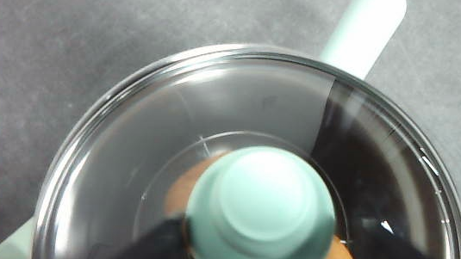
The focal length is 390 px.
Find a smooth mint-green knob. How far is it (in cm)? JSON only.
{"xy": [261, 215], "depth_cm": 10.8}
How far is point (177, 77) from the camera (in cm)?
17.2
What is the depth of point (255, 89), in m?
0.189
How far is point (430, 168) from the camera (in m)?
0.165
